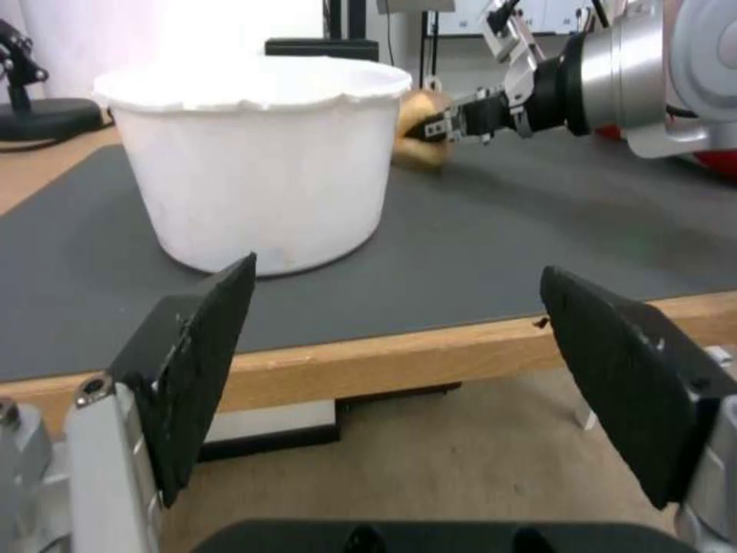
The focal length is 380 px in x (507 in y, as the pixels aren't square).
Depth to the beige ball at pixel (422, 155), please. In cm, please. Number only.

42.5

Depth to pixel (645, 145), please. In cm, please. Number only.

29.8

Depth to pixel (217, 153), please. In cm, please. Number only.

21.2

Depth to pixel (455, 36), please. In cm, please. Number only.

268.1

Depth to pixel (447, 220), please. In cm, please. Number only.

33.6

